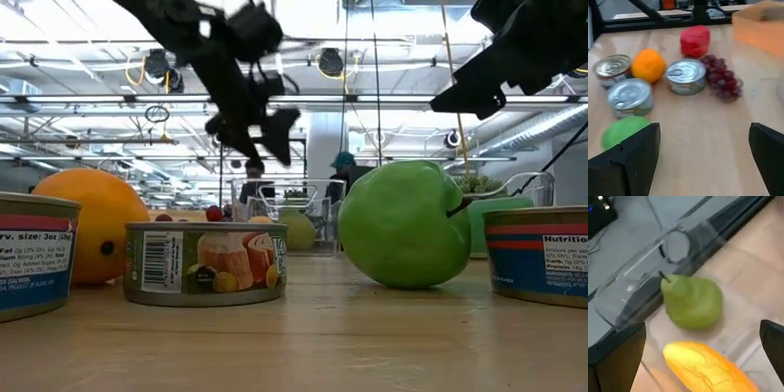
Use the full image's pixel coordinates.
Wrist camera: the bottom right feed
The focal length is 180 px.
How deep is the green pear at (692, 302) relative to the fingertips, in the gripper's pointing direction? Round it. About 4 in.
